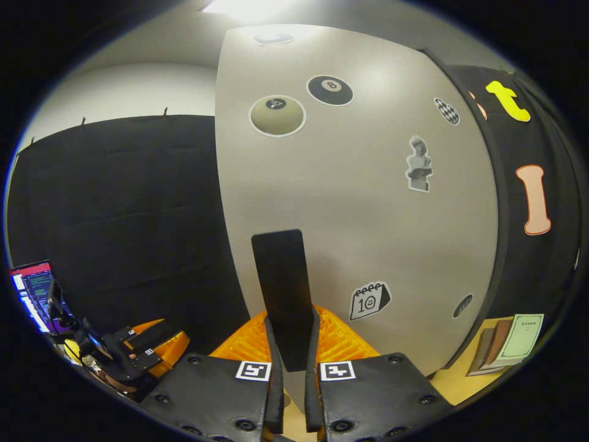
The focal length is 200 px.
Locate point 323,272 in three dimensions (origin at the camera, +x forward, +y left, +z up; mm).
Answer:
(139, -22, -43)

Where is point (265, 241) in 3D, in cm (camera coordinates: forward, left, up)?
(10.4, 1.6, -1.3)

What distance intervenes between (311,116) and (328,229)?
0.339 feet

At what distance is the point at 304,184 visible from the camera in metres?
0.136

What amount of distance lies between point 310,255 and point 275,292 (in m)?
0.044

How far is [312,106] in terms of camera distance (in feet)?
0.451

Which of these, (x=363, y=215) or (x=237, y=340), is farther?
(x=363, y=215)

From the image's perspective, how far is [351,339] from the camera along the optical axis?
0.274 ft

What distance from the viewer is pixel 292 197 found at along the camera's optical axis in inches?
5.34

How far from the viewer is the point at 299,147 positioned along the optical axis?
136 millimetres

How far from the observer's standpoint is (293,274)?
10.6 centimetres

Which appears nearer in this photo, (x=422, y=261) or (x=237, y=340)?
(x=237, y=340)

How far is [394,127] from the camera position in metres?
0.142

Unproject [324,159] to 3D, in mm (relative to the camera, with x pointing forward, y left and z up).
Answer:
(137, -22, 51)

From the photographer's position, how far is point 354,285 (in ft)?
0.461

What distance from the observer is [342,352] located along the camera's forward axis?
0.072 meters

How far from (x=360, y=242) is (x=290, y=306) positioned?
73 millimetres

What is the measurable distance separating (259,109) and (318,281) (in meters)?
0.161

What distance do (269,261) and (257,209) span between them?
4.8cm

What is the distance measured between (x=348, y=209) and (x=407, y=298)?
109 millimetres

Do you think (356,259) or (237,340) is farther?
(356,259)
